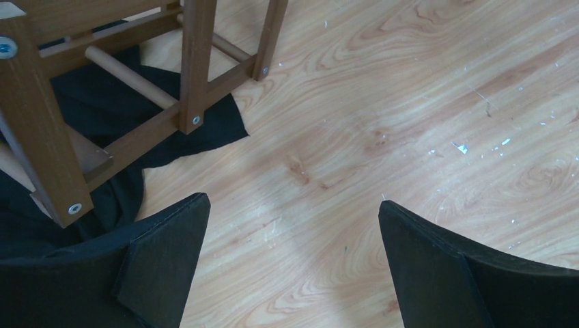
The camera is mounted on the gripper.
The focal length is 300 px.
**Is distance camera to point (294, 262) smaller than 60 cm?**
yes

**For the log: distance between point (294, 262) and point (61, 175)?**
about 22.6 cm

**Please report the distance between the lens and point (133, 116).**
about 30.3 cm

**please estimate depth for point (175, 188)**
about 33.2 cm

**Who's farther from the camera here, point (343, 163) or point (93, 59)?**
point (343, 163)

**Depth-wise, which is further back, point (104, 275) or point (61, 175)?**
point (61, 175)

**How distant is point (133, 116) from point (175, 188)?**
about 8.8 cm

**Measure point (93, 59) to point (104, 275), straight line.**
about 24.6 cm

